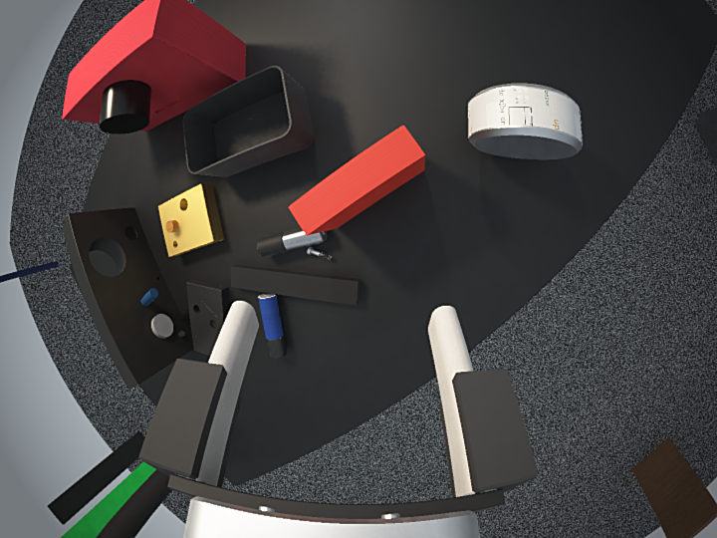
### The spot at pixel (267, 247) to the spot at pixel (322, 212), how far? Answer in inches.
3.8

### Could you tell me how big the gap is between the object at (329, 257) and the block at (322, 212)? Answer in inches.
1.0

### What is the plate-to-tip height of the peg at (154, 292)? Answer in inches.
1.0

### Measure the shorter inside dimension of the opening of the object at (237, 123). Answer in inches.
2.5

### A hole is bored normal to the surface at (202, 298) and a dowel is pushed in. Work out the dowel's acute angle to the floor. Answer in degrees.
90

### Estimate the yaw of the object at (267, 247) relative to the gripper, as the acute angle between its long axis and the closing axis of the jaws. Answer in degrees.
15

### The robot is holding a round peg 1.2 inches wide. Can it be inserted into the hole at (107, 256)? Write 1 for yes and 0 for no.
1

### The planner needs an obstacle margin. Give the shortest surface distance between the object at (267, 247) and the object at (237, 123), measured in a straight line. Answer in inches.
2.8

